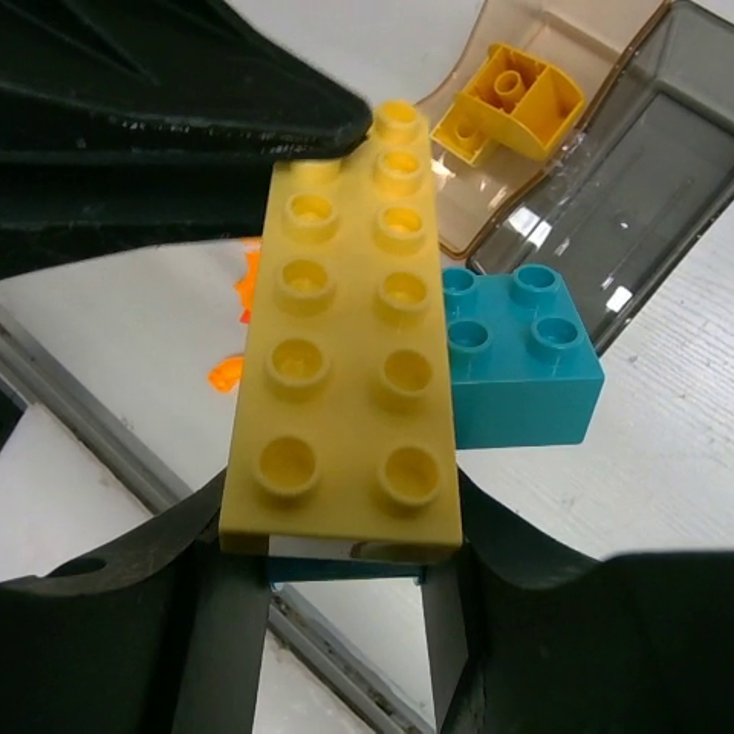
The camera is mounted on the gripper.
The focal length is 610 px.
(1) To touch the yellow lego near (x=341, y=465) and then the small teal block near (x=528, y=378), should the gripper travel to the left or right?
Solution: right
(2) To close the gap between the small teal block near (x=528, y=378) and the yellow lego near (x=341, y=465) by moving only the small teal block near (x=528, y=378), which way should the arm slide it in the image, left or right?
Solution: left
